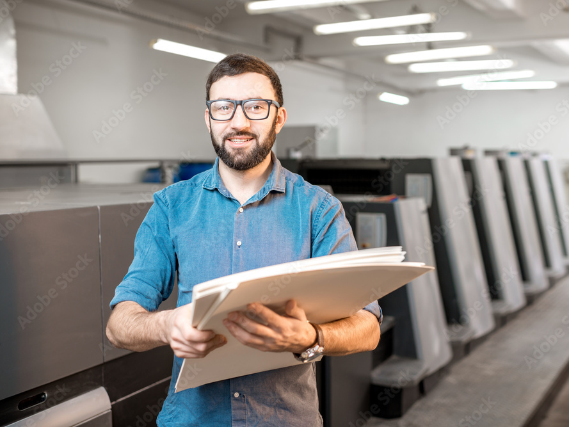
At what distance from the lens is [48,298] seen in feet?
4.23

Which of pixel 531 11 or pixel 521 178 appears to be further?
pixel 531 11

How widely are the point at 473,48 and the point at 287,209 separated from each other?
19.4 feet

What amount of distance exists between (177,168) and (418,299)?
3207 millimetres

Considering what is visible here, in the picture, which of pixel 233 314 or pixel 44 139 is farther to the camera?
pixel 44 139

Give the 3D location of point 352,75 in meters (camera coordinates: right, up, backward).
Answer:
(1.35, 2.71, -10.61)

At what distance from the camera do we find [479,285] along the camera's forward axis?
3.62 m

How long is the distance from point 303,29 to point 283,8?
130 inches

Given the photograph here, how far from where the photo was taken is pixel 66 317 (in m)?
1.33

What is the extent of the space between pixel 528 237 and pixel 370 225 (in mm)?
3096

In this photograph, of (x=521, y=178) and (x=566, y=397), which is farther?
(x=521, y=178)

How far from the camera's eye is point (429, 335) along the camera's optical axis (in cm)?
283

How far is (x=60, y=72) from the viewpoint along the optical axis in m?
5.64

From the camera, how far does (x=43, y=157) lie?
321 centimetres

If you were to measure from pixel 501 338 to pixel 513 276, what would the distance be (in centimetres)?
79

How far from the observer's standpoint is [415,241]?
283 centimetres

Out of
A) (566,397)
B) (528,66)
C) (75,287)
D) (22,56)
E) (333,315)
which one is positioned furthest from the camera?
(528,66)

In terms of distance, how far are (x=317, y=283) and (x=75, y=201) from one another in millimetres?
1002

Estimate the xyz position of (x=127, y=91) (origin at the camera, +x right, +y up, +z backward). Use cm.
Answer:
(-185, 144, -643)

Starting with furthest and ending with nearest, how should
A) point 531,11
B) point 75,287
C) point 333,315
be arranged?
point 531,11 → point 75,287 → point 333,315

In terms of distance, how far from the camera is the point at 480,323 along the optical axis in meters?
3.60

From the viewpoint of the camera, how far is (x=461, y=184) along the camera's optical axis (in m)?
3.56

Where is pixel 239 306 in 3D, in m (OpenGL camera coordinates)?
(-0.06, -0.13, -0.76)
